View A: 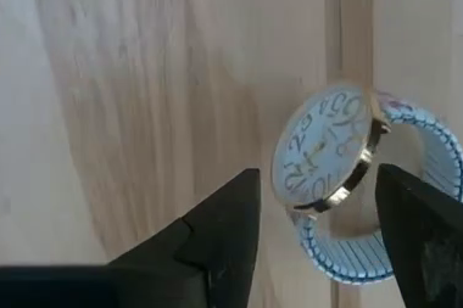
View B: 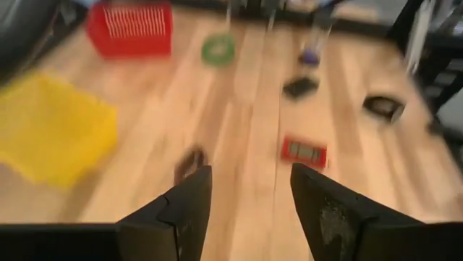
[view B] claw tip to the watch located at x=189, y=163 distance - 22.5 cm
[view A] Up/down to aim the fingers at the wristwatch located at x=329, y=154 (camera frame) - up
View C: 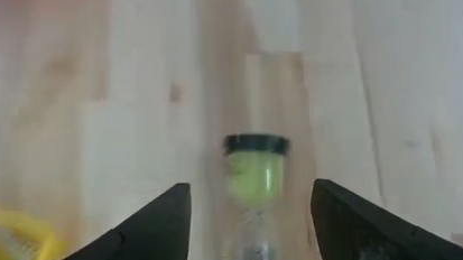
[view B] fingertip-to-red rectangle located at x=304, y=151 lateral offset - 9.2 cm to the right
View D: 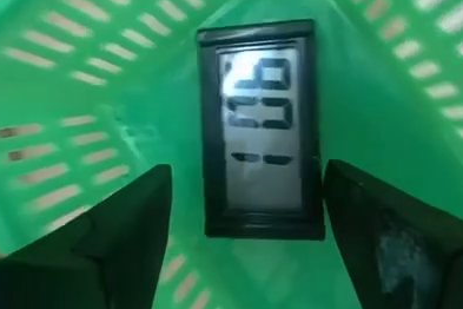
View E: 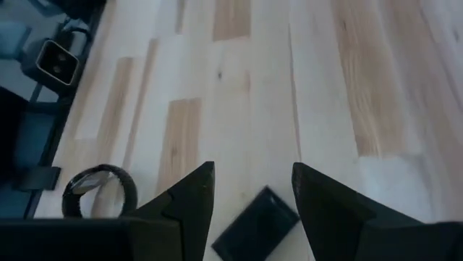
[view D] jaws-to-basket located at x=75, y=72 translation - 5.2 cm to the left, then 2.8 cm up, then 1.2 cm forward
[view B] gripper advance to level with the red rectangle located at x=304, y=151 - 21.3 cm
